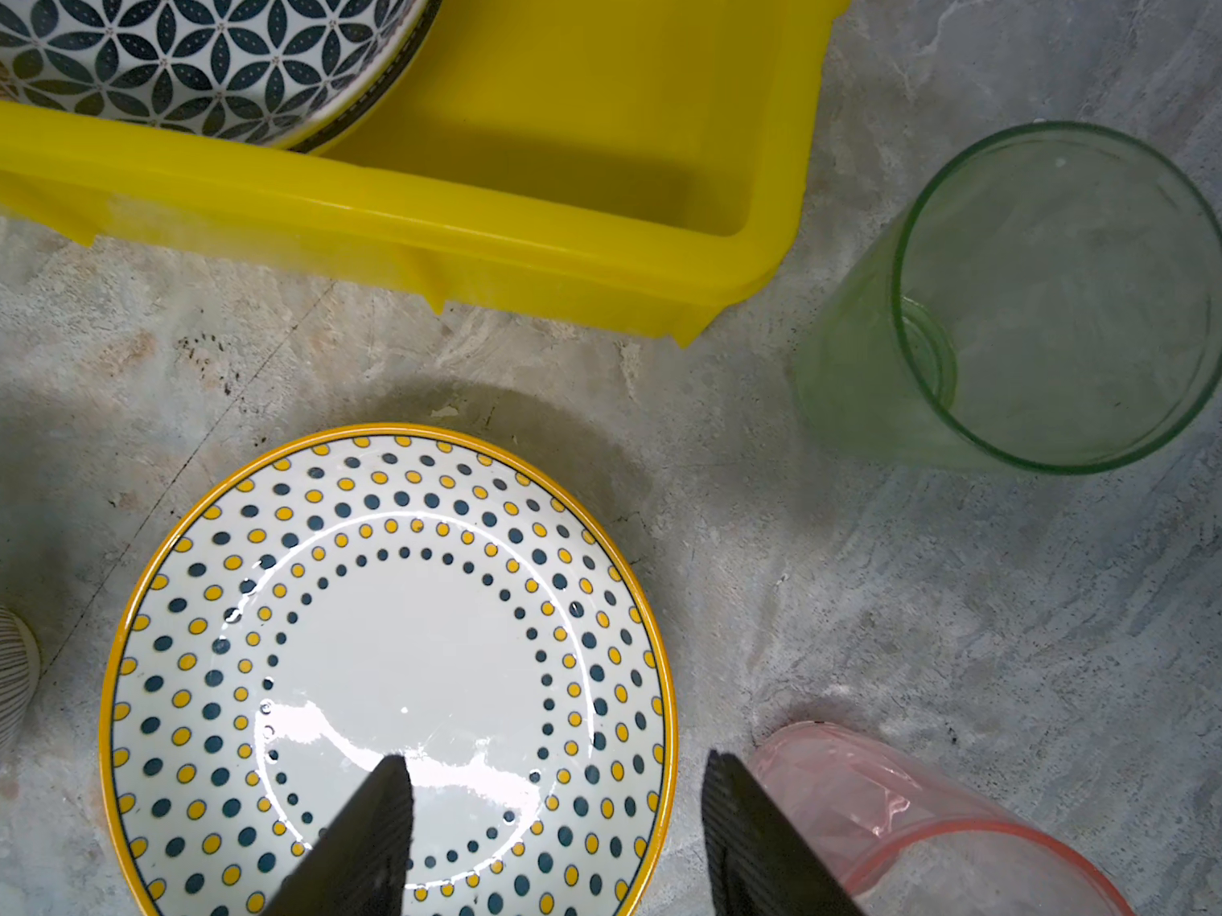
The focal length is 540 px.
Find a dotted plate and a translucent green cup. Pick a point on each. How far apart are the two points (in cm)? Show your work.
Dotted plate: pixel (391, 597), depth ≈ 22.0 cm
Translucent green cup: pixel (1024, 229), depth ≈ 16.7 cm
Difference across the image ≈ 24.1 cm
Depth difference = 22.0 − 16.7 = 5.3 cm
Distance = √(difference across the image² + depth difference²) = √(24.1² + 5.3²) = 24.7 cm
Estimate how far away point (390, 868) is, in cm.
8.3
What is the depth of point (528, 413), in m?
0.23
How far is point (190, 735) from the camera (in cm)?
21.0
